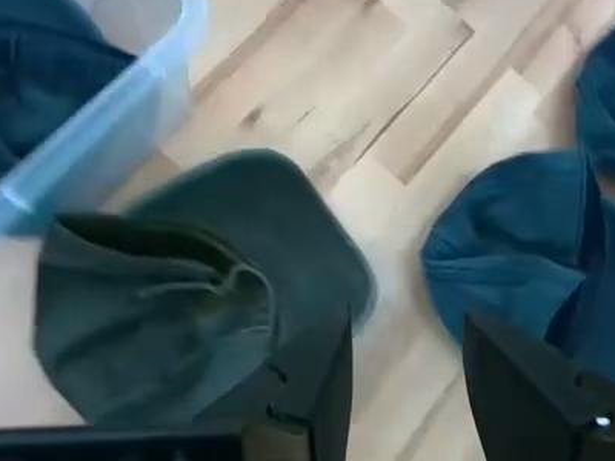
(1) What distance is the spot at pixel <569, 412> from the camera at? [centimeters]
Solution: 5.8 cm
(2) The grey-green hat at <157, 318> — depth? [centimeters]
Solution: 35.8 cm
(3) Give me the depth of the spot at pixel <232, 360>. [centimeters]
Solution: 34.9 cm
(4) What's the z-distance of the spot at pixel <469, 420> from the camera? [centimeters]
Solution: 39.0 cm
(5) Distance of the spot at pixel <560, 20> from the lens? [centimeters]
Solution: 44.8 cm
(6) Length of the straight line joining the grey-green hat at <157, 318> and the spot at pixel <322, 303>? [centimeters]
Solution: 11.4 cm
